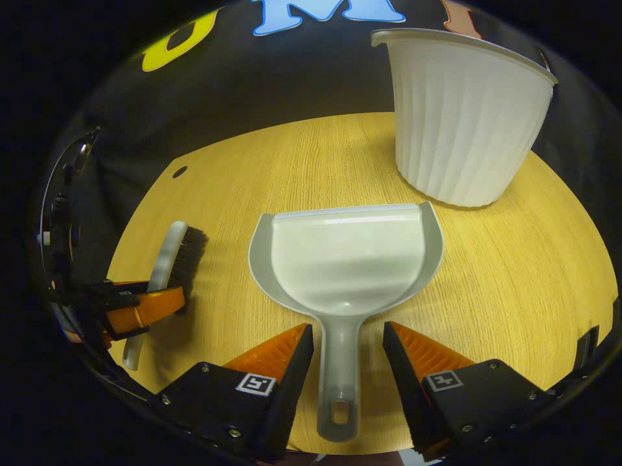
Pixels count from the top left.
1. From the camera, how far is the pale dustpan at (346, 259) in cm? No need to be exact. Number only.
21
2. Given the desktop at (511, 272) and the broom at (170, 259), return the one closer to the camera.
desktop
3. Give the depth of the surface at (258, 312) relative to the camera. Give it in cm. No need to be exact. Number only.
20
4. how far is the pale dustpan at (346, 259) from the desktop at (511, 272) in real life
Give it in cm. No need to be exact. Number only.
20
5. Let me check the distance from the broom at (170, 259) to the surface at (406, 335). Give it in cm. No need to be exact. Number only.
27
6. What's the distance from my viewpoint to the surface at (494, 130) in cm? No need to be exact. Number only.
11
